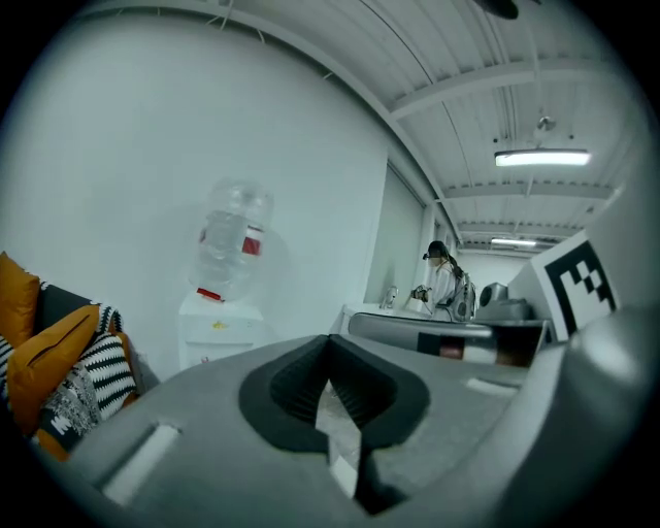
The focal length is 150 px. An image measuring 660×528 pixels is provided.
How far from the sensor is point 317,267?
3.435 ft

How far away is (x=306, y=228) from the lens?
97.7 cm

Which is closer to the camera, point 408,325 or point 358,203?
point 408,325

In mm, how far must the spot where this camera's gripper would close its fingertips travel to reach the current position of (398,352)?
46

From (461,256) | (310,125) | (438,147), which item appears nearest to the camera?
(310,125)

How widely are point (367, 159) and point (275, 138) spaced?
0.88 metres

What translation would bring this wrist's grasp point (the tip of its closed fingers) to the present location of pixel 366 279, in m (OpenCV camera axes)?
(0.334, 0.124, 1.281)

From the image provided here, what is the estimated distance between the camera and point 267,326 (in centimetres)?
85.9

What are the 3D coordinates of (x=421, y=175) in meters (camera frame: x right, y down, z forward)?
(1.418, -1.309, 2.021)

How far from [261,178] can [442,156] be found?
243.3 centimetres

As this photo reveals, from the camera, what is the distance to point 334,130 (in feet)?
3.41

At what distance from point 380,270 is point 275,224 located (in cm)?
134.3

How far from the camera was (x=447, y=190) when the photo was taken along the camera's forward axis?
231.2cm

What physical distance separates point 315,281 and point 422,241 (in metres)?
2.39

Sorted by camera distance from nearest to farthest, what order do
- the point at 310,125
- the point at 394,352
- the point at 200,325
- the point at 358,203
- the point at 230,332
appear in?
the point at 394,352
the point at 200,325
the point at 230,332
the point at 310,125
the point at 358,203

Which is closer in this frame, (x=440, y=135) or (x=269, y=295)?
(x=269, y=295)

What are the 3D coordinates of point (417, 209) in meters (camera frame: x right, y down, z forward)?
(1.527, -0.884, 2.426)

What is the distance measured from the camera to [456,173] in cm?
188.4

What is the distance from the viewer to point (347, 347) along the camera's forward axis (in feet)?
0.28

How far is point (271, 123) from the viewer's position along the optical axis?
75.6 cm

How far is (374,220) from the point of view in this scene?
140.8 centimetres

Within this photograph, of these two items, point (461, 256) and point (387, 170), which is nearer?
point (387, 170)

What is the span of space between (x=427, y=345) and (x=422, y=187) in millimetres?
2759

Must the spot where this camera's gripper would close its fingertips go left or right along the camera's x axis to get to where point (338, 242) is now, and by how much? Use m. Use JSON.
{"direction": "right", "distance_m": 0.063}

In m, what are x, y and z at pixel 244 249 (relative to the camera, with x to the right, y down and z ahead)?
(-0.302, -0.042, 0.518)

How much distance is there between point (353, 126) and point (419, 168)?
4.543 ft

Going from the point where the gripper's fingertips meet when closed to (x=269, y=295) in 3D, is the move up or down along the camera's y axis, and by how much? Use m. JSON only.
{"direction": "down", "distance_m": 0.149}
